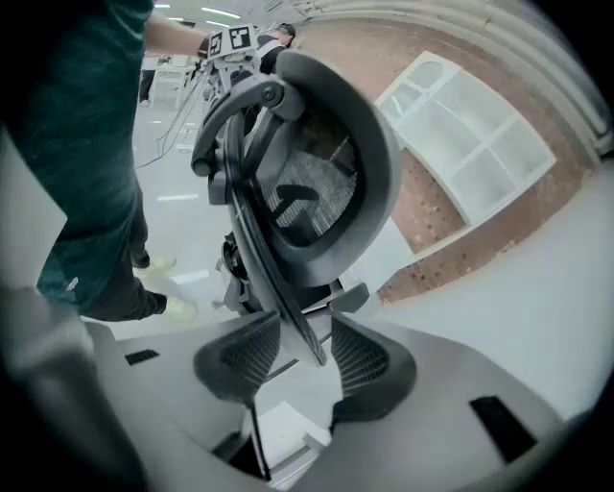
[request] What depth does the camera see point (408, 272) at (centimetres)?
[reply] It's about 104.7 cm away.
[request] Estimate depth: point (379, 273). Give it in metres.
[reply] 0.707 m from the camera.
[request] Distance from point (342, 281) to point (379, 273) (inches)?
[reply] I'd say 8.1 in.
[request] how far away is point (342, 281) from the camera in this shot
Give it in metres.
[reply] 0.716 m, roughly.
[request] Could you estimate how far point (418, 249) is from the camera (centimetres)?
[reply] 95.1 cm, roughly.
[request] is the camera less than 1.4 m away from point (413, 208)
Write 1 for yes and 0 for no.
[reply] 1
